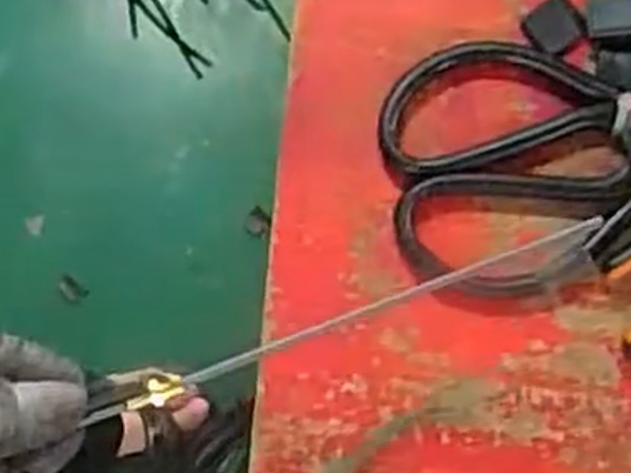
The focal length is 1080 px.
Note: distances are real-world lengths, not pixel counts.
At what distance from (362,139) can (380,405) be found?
0.117 metres

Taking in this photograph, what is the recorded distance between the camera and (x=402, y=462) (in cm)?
45.0

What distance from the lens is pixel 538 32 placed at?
1.607ft

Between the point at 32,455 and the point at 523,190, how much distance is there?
23.4 centimetres

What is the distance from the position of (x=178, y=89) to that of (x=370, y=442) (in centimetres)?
92.3

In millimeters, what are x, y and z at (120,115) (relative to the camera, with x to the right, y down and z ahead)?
(-235, -146, 1332)

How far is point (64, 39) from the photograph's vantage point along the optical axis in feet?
4.451

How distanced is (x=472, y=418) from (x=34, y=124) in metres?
0.996

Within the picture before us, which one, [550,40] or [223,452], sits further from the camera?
[223,452]

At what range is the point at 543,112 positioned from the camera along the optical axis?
0.480 meters

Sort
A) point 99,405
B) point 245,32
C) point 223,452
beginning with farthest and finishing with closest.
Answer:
point 245,32 → point 223,452 → point 99,405

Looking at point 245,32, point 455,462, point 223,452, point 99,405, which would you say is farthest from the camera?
point 245,32

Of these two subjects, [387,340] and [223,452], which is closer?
[387,340]

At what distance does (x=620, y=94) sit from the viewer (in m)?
0.476

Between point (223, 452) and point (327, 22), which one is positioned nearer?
point (327, 22)

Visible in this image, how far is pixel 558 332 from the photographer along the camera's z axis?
0.460 meters

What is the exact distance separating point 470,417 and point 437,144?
12.0cm

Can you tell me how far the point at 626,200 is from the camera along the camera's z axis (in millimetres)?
464

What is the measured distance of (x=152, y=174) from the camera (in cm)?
130.8

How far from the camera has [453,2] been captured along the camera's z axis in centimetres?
49.8

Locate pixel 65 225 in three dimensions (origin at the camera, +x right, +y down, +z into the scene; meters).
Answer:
(-0.292, -0.012, 1.290)

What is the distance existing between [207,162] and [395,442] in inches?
34.93

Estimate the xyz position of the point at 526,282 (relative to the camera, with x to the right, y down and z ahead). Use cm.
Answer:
(9.2, 2.0, 46.2)
